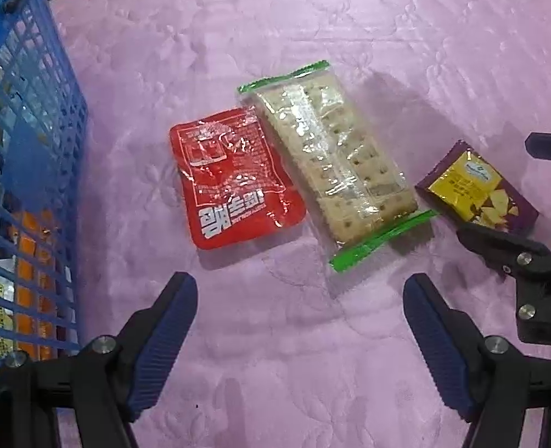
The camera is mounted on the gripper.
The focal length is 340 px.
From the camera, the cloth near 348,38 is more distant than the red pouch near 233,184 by 5.4 centimeters.
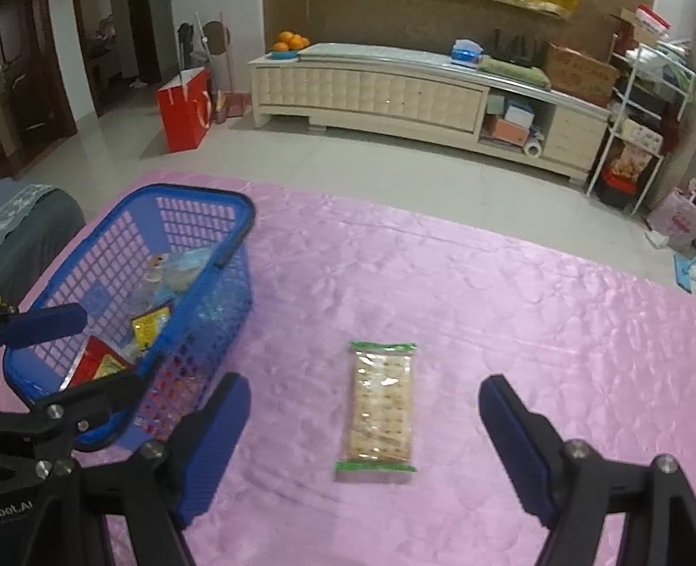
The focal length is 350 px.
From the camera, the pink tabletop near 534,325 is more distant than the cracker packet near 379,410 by 7.3 centimeters.
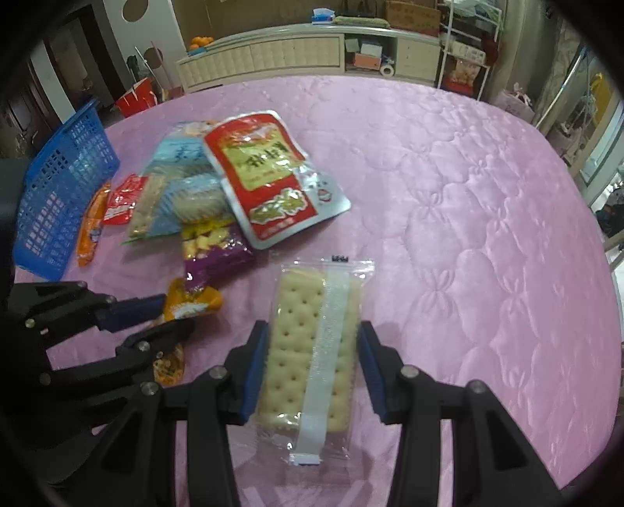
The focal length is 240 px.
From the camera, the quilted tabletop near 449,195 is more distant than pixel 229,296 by 2.7 centimeters.
